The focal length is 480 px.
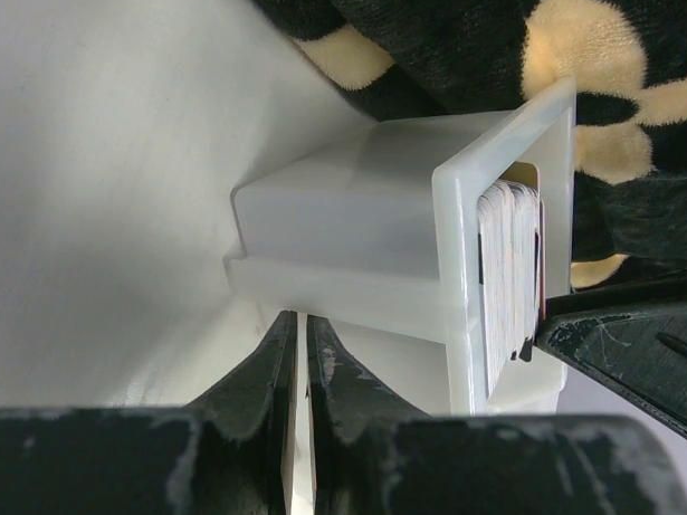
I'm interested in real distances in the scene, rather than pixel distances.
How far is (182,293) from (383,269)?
0.060 metres

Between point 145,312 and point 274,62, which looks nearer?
point 145,312

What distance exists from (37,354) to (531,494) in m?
0.112

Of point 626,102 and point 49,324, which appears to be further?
point 626,102

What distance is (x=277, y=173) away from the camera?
16.0 centimetres

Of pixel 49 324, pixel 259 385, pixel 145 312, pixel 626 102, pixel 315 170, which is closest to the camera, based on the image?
pixel 259 385

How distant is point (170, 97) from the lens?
0.130 metres

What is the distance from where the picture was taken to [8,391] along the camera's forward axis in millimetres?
101

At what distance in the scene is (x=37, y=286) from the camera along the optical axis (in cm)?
10.4

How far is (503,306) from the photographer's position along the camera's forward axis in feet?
0.443

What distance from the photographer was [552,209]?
198mm

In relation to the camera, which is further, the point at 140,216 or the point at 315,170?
the point at 315,170

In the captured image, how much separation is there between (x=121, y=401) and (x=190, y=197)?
6.0 cm

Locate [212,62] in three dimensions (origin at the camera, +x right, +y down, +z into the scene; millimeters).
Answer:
(-39, -58, 141)

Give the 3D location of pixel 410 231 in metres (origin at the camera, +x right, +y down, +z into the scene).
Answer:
(0.016, -0.006, 0.122)

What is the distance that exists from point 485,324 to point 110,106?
0.355ft

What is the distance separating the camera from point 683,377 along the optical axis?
16.2 cm

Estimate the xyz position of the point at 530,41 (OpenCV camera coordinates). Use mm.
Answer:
(60, -69, 160)

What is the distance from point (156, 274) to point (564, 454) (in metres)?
0.120

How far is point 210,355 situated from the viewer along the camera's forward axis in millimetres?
151

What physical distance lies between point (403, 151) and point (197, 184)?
6.9 centimetres

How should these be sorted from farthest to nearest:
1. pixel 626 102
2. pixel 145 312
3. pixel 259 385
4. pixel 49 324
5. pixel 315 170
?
pixel 626 102 → pixel 315 170 → pixel 145 312 → pixel 49 324 → pixel 259 385

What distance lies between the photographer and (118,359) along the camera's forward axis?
4.87 inches
